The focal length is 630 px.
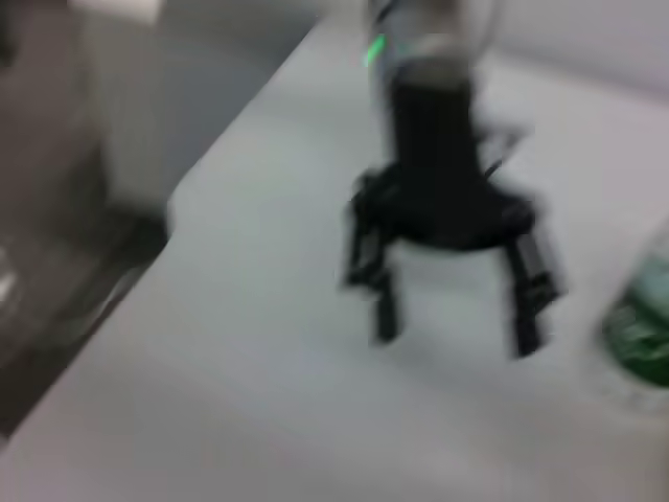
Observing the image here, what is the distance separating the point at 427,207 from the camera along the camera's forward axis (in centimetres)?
33.1

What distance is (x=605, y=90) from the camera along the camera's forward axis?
2.416ft

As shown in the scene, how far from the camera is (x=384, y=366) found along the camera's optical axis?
0.393 m

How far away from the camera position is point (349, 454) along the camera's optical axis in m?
0.342

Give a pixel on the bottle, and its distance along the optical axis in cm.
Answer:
[640,340], 35.7 cm

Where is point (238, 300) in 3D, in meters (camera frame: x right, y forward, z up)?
(-0.068, 0.417, -0.032)

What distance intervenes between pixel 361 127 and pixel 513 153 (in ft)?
0.502

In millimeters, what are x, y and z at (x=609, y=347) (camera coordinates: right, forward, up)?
(161, 384, -58)

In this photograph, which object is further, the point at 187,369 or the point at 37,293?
the point at 37,293

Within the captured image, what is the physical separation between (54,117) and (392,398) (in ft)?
5.300

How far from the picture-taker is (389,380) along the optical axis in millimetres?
385

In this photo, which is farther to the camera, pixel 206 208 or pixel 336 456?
pixel 206 208

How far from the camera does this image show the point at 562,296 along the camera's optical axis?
0.471m

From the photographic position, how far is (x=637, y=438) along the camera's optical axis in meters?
0.380

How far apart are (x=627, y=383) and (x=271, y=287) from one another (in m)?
0.231

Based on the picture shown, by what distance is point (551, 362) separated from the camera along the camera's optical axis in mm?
418

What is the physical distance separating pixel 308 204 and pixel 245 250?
0.261 ft

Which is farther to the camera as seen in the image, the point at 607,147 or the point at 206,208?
the point at 607,147
